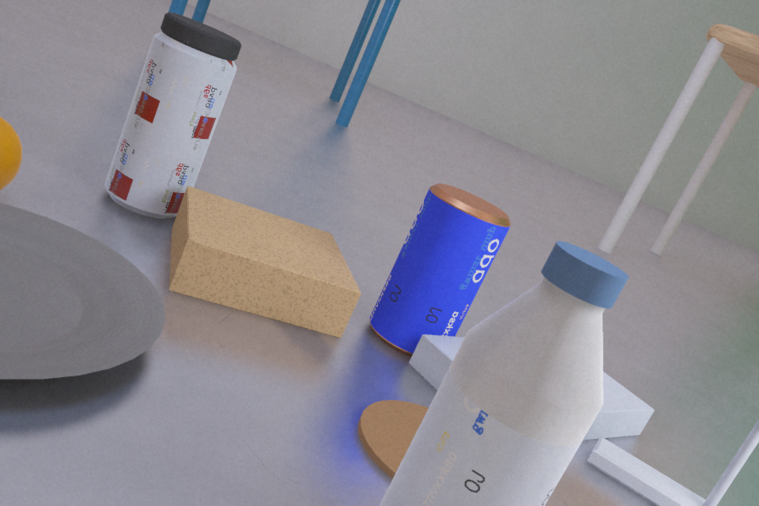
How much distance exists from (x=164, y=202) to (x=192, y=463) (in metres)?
0.300

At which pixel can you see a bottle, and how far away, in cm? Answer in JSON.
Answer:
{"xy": [516, 394], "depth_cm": 26.9}

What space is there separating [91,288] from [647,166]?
1.193 metres

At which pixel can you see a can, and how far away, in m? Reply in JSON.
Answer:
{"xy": [439, 268], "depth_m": 0.527}

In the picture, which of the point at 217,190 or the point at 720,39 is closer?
the point at 217,190

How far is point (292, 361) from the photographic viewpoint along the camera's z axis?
18.27 inches

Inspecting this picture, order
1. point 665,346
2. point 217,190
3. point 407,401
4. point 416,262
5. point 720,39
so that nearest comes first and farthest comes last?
point 407,401
point 416,262
point 217,190
point 665,346
point 720,39

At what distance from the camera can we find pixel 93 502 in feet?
0.940

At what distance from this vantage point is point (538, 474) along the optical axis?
0.278 m

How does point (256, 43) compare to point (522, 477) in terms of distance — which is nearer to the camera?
point (522, 477)

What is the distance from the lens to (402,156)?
1.470 m

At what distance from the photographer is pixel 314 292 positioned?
50.8 centimetres

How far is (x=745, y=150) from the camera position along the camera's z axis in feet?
10.604

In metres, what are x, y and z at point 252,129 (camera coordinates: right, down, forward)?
(-0.189, -0.184, 1.095)

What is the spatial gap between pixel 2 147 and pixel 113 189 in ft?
0.380

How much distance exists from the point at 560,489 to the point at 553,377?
0.720ft

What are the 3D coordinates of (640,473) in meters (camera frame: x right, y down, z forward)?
(0.177, 0.150, 0.499)

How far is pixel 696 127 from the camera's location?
3.175 m

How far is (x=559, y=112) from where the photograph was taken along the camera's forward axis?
10.152 ft
